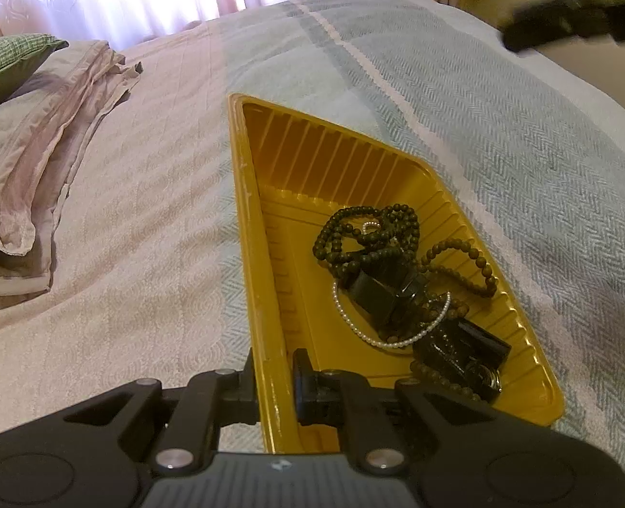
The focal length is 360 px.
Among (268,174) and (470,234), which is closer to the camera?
(470,234)

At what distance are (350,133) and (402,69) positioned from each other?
39.8 centimetres

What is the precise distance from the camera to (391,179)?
0.325 m

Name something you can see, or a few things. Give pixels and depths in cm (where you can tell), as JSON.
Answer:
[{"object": "white pearl string", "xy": [352, 320]}, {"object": "jewelry", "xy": [405, 296], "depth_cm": 22.5}, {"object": "bed", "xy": [107, 272], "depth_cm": 32.0}, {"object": "yellow tray", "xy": [338, 166], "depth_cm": 30.4}]

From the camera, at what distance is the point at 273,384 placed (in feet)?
0.358

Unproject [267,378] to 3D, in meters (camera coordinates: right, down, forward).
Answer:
(-0.014, 0.040, 0.110)

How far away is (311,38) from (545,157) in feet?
1.962

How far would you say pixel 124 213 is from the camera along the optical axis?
1.248 feet

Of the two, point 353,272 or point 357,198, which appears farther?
point 357,198

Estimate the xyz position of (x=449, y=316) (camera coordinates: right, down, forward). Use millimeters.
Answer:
(93, 41, 228)

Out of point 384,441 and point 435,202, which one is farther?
point 435,202

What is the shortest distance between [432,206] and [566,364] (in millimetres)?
178

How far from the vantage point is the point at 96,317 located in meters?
0.277

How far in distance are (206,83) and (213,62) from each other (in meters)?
0.131

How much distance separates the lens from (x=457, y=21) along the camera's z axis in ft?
2.617

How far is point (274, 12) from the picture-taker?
0.961 metres

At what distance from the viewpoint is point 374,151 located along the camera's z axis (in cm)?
30.5

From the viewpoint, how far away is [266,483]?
0.052m
